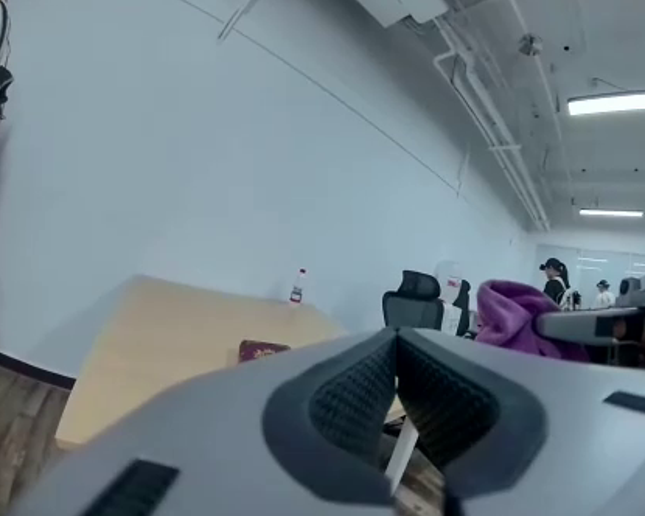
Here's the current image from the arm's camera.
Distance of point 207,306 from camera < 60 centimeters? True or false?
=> False.
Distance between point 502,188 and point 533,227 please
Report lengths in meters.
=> 1.827 meters.
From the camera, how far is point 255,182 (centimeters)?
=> 132.5 centimeters.
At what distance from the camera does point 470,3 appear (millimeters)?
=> 1012 millimeters.
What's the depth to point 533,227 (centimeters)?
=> 365.7 centimeters.
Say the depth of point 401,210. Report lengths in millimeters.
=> 1896 millimeters.
